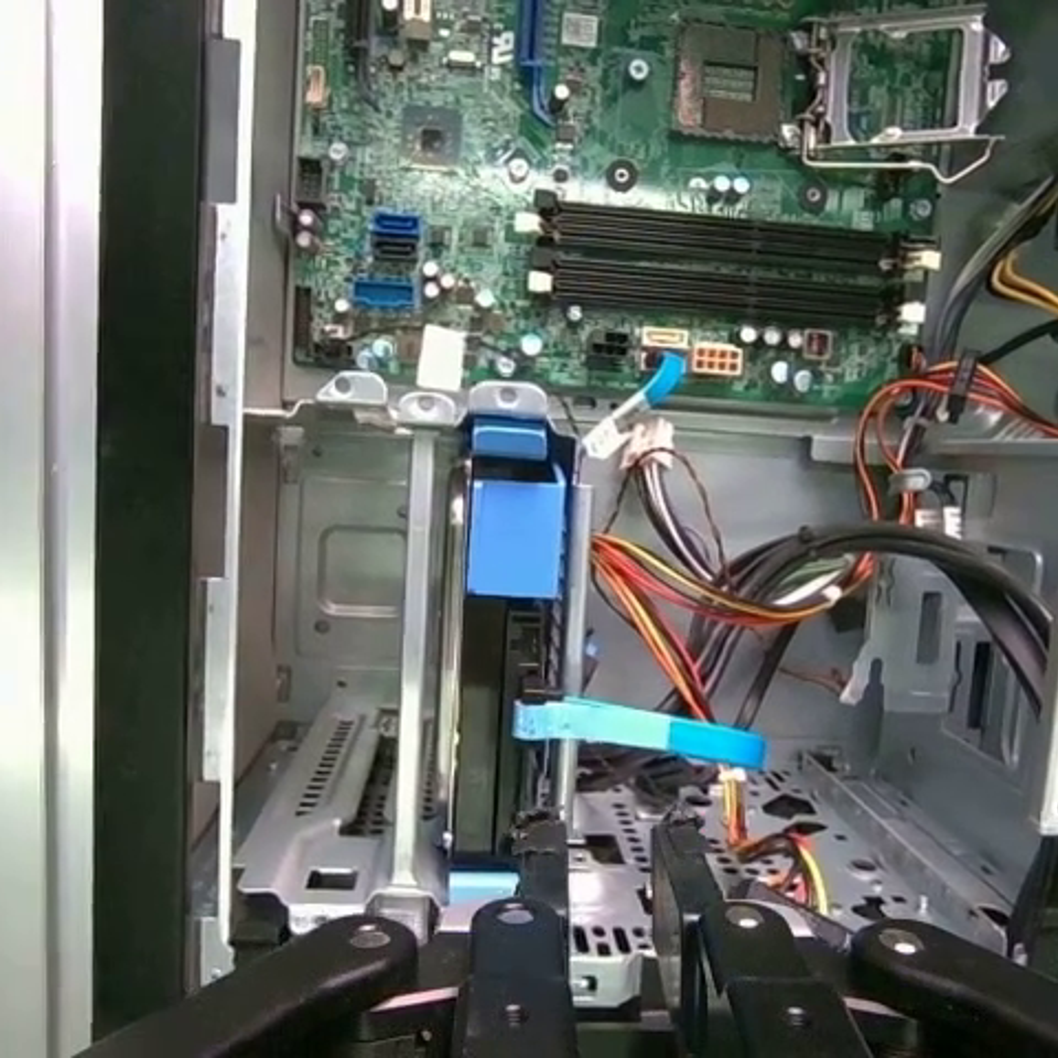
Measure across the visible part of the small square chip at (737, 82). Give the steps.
Actual size ≈ 4.1 cm
Edges: (675, 80), (780, 84)
Apparent size = sqrt((780 - 675)^2 + (84 - 80)^2) = 105 px
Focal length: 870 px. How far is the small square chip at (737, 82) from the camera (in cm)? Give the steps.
Distance = focal length * actual size / apparent size = 870 * 4.1 / 105 = 34.0 cm
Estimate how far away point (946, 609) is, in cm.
31.4
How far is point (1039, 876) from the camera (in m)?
0.23
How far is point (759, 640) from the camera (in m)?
0.37
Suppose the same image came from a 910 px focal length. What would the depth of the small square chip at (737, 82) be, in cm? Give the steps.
Distance = focal length * actual size / apparent size = 910 * 4.1 / 105 = 35.5 cm
